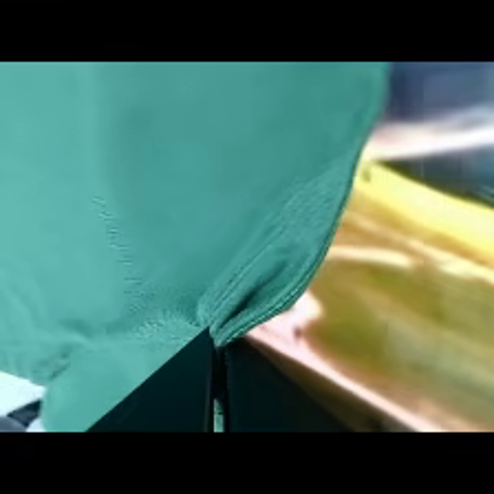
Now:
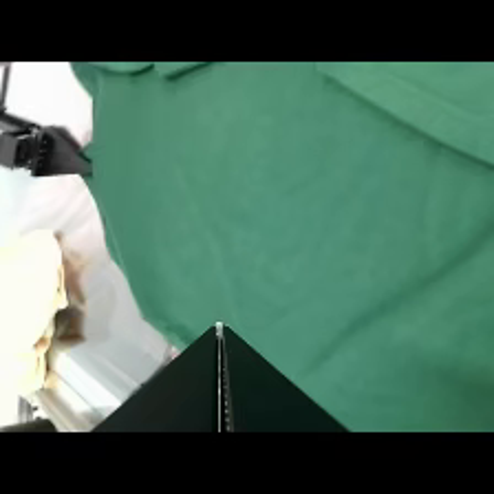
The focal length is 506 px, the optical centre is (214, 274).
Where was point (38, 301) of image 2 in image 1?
out of view
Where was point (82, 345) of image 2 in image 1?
out of view
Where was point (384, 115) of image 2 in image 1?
out of view
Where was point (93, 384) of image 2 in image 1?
out of view
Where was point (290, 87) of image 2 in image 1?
out of view
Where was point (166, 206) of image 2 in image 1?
out of view
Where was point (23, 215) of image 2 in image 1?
out of view
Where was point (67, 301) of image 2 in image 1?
out of view
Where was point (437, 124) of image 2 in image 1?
out of view
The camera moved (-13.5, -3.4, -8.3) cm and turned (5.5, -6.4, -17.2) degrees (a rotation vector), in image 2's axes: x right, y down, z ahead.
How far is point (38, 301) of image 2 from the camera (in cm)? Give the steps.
Same point in image 1: out of view, so can't triangulate
Estimated depth ≈ 76.7 cm
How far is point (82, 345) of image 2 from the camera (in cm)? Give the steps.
Same point in image 1: out of view, so can't triangulate
Estimated depth ≈ 77.9 cm
